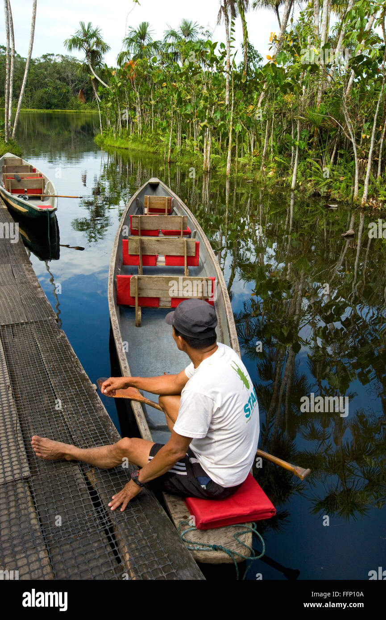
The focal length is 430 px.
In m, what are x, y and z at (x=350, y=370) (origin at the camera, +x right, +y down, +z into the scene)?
(2.16, 0.83, 5.91)

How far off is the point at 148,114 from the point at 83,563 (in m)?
40.7

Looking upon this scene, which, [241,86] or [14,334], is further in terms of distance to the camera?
[241,86]

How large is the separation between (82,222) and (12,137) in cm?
1676

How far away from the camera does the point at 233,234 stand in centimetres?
1263

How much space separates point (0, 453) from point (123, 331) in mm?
2514

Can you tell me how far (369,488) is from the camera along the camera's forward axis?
156 inches

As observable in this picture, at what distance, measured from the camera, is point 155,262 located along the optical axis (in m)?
7.79

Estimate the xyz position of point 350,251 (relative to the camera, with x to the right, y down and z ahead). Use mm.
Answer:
(4078, -1523, 11156)

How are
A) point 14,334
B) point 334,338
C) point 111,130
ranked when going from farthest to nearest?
point 111,130 > point 334,338 > point 14,334

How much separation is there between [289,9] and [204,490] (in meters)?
27.1

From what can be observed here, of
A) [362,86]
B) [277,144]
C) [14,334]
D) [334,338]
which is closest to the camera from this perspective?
[14,334]

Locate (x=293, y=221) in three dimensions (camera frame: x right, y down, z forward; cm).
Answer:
(333, -295, 1423)

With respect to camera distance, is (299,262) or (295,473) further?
(299,262)

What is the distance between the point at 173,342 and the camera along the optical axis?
5.63 m

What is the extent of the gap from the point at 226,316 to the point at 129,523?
2.72m

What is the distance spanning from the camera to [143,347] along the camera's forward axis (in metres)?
5.50

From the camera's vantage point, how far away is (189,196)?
728 inches

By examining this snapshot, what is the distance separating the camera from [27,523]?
113 inches

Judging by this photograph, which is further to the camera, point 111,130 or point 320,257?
point 111,130

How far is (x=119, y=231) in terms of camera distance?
26.6 feet

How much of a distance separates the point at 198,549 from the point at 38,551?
3.26ft

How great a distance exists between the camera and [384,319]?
7410mm
